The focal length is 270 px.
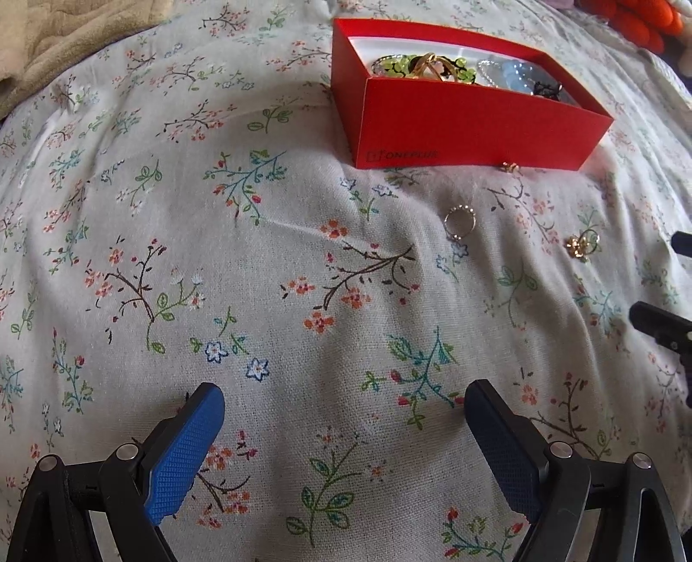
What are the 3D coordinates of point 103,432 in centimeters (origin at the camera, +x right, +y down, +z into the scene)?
(-11.3, 6.6, 10.4)

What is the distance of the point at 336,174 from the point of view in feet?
0.51

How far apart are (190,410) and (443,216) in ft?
0.46

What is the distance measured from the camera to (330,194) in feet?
0.49

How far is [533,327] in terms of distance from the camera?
0.13 meters

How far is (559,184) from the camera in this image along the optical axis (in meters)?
0.17

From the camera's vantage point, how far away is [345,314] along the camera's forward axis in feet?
0.43

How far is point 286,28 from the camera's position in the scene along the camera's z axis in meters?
0.24

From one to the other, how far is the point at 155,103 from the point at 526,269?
288 mm

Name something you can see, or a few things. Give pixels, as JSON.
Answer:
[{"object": "silver ring", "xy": [460, 221]}]

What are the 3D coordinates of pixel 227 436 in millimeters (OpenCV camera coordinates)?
(-47, 57, 109)

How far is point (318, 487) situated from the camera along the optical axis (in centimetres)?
10.0

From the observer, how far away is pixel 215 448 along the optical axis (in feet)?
0.35

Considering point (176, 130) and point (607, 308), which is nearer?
point (607, 308)

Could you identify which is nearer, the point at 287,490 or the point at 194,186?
the point at 287,490

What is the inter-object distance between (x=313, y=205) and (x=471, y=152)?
99 millimetres

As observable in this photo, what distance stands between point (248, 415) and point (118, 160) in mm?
196

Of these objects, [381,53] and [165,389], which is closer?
[165,389]
